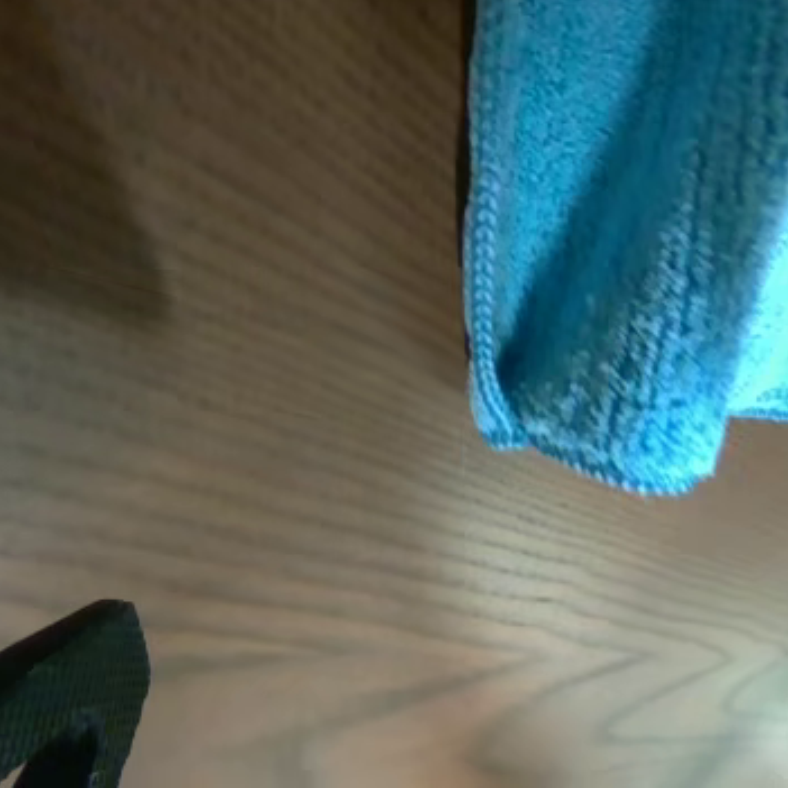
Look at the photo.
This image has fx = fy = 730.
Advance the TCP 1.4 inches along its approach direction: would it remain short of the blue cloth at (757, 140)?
Yes.
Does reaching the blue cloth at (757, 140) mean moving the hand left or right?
For the blue cloth at (757, 140), it's right.
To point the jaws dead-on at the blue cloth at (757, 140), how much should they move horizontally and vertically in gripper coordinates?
Go 1.8 inches to the right and 2.2 inches up.
